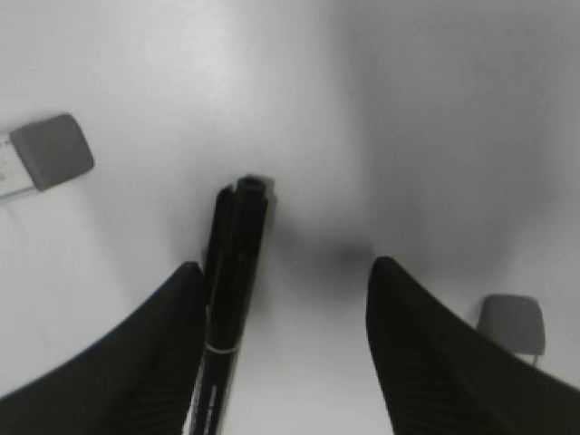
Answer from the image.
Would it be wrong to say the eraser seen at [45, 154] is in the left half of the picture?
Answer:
No
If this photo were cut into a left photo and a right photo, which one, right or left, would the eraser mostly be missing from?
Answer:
Right
